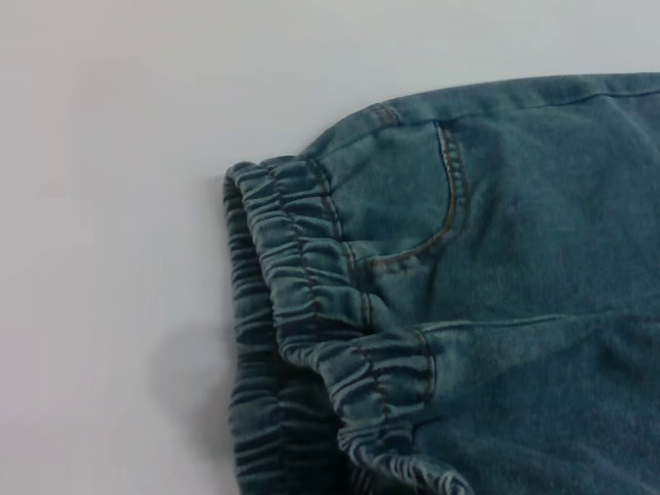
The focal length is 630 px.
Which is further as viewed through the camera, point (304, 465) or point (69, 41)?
point (69, 41)

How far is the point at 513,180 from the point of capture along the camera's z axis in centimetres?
33.1

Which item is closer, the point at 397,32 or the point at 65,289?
the point at 65,289

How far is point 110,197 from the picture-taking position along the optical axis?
0.298m

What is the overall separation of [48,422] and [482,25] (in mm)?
333

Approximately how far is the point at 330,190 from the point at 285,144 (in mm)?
45

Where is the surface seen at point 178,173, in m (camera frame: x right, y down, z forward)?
(-0.071, -0.038, 0.310)

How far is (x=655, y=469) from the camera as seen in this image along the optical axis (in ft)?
0.858

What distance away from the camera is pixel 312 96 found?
349 millimetres

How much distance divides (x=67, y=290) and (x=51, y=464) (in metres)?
0.073

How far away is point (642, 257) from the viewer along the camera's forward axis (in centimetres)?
31.7

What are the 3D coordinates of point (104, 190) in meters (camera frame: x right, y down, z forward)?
(-0.103, -0.029, 0.299)

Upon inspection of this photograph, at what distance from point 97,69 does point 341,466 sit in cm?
24.0

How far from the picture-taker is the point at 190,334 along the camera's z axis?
0.267m

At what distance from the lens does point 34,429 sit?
0.787 ft

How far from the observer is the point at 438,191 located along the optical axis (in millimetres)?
321
